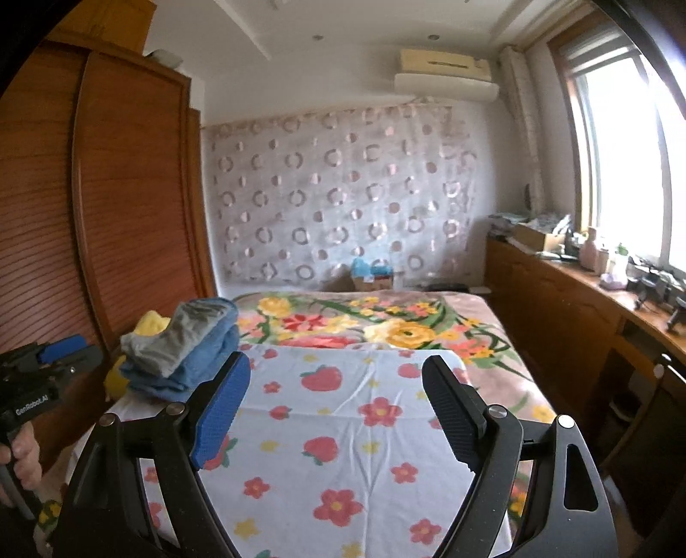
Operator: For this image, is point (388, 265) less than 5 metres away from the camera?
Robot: Yes
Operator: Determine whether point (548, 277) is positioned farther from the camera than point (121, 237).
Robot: Yes
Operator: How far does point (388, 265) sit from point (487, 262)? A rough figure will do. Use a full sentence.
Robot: Point (487, 262) and point (388, 265) are 0.9 metres apart.
